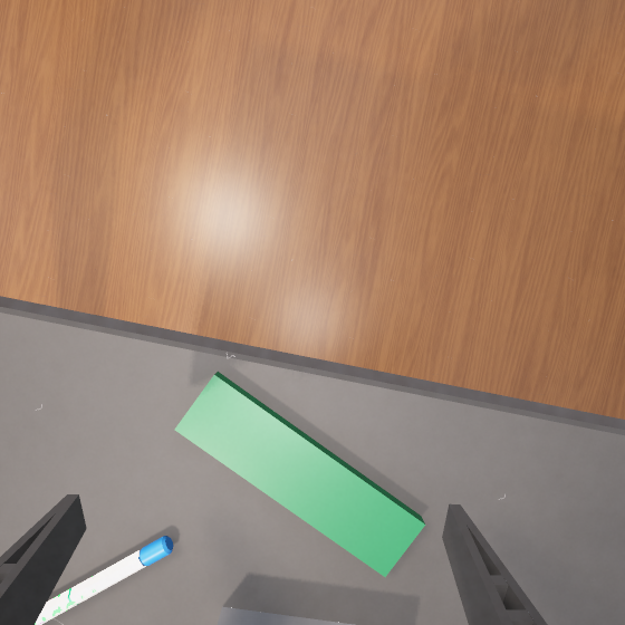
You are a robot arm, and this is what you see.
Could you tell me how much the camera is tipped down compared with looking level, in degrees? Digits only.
87
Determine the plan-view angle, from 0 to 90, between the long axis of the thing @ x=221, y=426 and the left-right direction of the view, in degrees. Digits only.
36
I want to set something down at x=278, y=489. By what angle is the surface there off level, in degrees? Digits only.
0
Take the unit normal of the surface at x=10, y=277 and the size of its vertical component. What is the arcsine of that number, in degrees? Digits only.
90
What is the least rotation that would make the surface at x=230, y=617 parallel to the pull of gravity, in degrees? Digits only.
0
